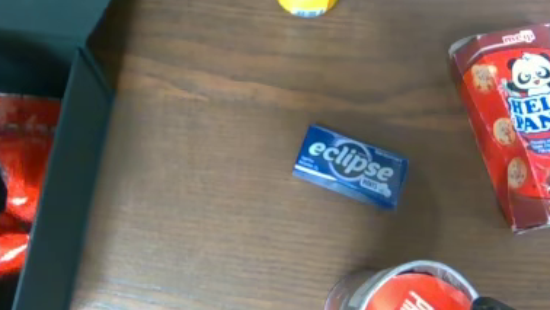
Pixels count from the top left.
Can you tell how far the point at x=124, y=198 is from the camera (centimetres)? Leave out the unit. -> 35.1
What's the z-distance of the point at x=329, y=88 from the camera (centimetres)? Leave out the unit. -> 38.8
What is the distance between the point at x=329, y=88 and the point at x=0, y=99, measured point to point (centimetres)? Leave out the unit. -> 25.8
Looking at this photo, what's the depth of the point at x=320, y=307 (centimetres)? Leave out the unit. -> 33.9
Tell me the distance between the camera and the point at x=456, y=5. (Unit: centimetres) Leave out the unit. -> 41.7
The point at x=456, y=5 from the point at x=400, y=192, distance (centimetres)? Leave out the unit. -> 17.4
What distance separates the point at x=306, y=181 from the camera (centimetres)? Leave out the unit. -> 36.5
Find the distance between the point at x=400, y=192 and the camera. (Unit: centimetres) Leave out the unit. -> 36.7
